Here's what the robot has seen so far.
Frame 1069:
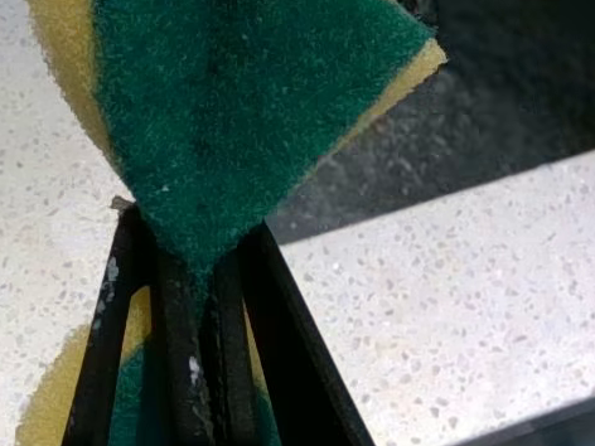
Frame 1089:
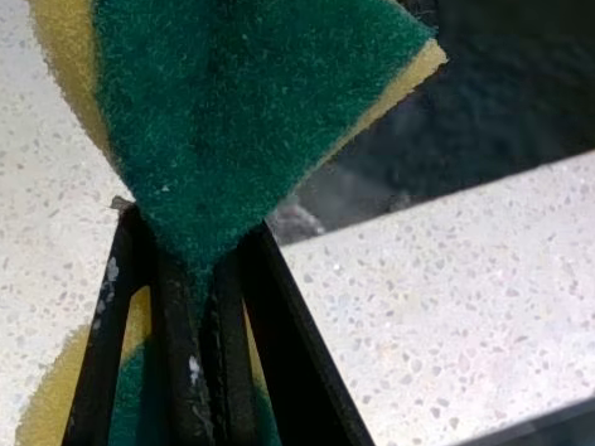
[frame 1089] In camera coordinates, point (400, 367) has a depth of 0.330 metres.
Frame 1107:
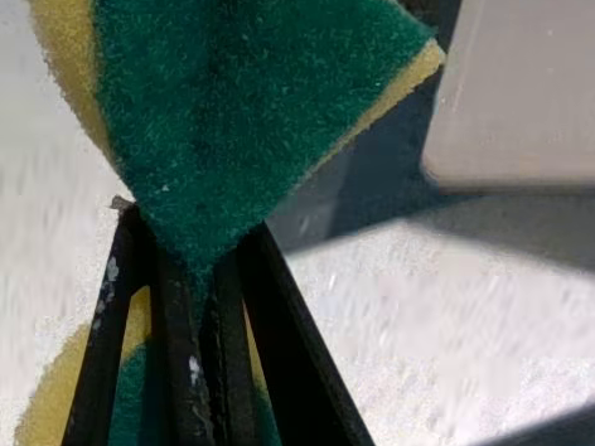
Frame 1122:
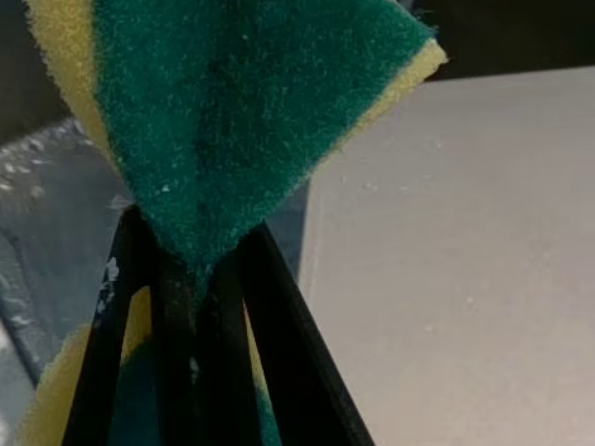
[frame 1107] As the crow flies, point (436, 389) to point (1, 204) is 0.201 metres.
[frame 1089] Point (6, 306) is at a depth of 0.323 metres.
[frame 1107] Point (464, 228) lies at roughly 0.372 metres from the camera.
